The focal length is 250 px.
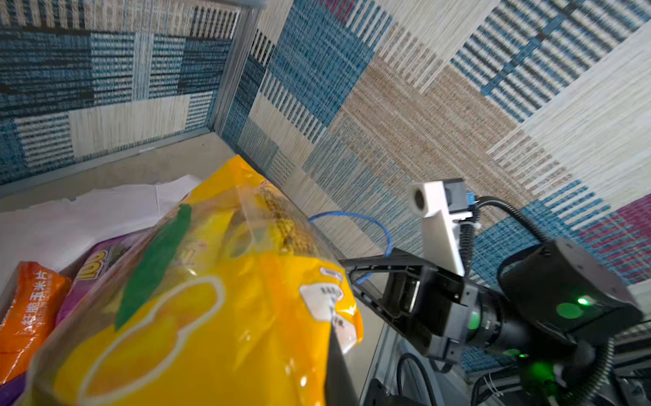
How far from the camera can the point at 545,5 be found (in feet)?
1.22

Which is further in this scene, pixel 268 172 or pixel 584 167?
pixel 268 172

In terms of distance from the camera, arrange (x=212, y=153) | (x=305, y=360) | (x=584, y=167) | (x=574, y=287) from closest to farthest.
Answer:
(x=305, y=360) < (x=574, y=287) < (x=584, y=167) < (x=212, y=153)

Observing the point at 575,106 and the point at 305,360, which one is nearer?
the point at 305,360

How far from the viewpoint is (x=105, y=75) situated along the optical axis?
43.9cm

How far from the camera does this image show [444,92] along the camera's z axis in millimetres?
476

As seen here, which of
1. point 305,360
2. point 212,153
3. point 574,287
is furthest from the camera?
point 212,153

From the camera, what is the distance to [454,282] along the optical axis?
0.736ft

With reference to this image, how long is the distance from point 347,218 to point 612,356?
52.5 cm

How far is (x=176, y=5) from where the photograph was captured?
17.64 inches

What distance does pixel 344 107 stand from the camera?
57.8 centimetres

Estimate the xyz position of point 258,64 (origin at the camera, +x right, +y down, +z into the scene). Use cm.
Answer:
(-17.7, -33.9, 63.6)

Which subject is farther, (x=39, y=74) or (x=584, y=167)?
(x=584, y=167)

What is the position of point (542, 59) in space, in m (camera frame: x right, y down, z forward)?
(0.338, -0.210, 0.397)

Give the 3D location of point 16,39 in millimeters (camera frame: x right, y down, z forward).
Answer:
(-426, -211, 317)

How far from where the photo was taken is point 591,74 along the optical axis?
38.3cm

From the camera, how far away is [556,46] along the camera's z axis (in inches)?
15.11

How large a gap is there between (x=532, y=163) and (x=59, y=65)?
2.666 ft

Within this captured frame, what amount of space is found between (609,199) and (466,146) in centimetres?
22.8

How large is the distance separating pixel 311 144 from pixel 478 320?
1.709ft

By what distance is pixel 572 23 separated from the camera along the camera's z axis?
36.7cm

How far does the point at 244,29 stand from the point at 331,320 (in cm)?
70.1

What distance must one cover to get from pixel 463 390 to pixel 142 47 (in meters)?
1.06
